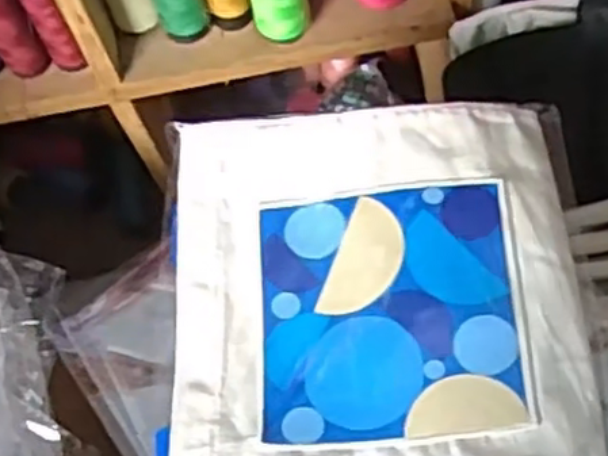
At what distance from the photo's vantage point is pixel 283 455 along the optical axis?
49.6cm

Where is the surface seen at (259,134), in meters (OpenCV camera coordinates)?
(-0.027, -0.060, 0.588)

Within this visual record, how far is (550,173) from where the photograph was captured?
22.50 inches

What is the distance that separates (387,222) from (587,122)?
0.30 meters

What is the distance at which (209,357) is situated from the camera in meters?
0.53

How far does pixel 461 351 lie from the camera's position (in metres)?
0.51

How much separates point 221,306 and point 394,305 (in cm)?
10.7

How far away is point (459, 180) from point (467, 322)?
95 mm

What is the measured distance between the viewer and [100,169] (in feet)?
3.68

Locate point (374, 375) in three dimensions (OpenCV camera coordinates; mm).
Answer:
(42, 87, 513)

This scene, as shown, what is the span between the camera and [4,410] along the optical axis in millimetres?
686

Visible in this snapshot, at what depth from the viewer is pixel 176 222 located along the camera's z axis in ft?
1.89

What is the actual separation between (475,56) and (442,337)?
403 mm

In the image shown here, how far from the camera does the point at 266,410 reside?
0.51 metres

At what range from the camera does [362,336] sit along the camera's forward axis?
1.730 ft

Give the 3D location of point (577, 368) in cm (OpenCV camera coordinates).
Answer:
(15.8, 8.1, 49.6)
